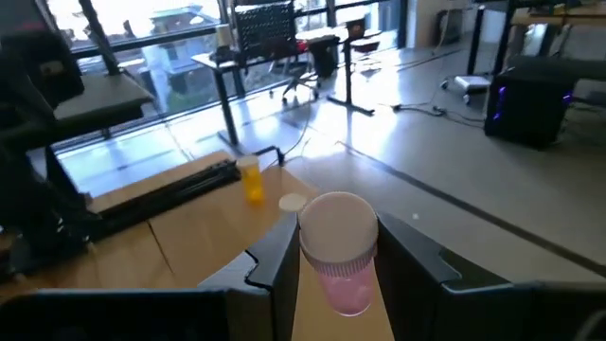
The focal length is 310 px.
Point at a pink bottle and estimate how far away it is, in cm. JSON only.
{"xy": [337, 218], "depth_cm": 9.7}
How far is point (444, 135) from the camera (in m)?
2.549
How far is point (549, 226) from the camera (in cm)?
160.0
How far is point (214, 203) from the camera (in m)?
0.409
